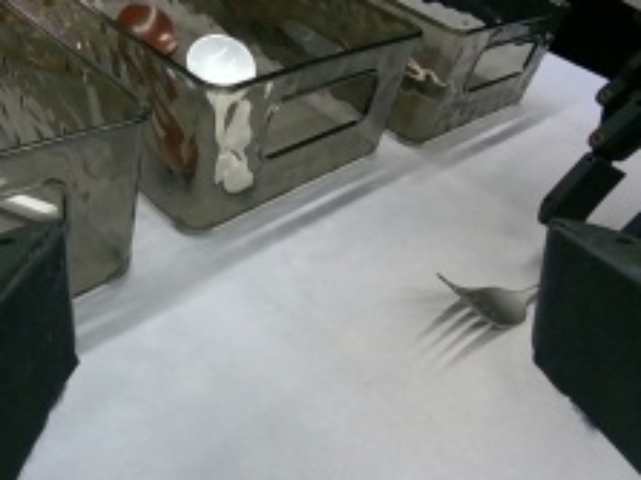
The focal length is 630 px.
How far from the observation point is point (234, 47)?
380 mm

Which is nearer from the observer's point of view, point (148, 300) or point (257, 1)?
point (148, 300)

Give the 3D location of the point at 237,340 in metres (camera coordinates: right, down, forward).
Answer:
(-0.033, 0.039, 0.242)

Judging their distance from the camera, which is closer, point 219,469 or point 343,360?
point 219,469

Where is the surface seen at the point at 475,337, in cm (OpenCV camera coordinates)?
(6.6, 4.2, 27.8)

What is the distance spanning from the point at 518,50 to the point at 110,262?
314 millimetres

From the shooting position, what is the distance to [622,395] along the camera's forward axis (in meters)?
0.084

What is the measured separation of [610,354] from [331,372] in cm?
16.4

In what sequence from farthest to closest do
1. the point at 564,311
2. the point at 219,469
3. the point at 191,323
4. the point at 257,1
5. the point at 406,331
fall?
1. the point at 257,1
2. the point at 406,331
3. the point at 191,323
4. the point at 219,469
5. the point at 564,311

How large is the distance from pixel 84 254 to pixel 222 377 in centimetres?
6.8

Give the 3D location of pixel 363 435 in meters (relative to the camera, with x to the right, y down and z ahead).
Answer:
(0.014, 0.068, 0.225)

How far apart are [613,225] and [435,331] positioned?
170 mm

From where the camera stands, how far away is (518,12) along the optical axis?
46.7 cm

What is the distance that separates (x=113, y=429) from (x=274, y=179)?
0.143 metres

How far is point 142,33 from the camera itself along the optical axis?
0.379 metres

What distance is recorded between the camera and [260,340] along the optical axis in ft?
0.802

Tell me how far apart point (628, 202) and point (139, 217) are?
0.301m

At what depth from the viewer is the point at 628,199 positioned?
408 millimetres

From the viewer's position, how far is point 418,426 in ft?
0.767

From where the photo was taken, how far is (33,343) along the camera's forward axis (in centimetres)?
7.9

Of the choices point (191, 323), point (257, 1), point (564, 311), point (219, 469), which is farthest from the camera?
point (257, 1)

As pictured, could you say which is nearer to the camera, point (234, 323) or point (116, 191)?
point (116, 191)

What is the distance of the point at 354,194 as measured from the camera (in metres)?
0.340
